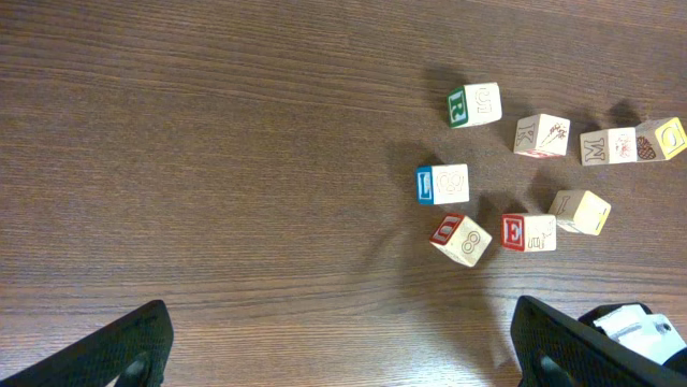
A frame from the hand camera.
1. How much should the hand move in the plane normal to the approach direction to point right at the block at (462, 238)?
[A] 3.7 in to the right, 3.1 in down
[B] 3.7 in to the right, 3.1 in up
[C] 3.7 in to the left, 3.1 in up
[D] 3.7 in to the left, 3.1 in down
[A]
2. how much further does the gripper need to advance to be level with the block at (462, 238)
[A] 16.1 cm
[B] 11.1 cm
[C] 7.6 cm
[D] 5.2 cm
[A]
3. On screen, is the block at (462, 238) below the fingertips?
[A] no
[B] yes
[A]
